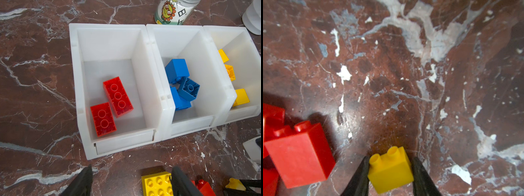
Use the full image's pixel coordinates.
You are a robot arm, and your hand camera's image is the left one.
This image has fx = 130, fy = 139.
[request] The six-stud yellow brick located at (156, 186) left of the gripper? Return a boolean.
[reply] false
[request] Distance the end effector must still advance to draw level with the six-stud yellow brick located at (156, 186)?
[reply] Around 6.2 cm to go.
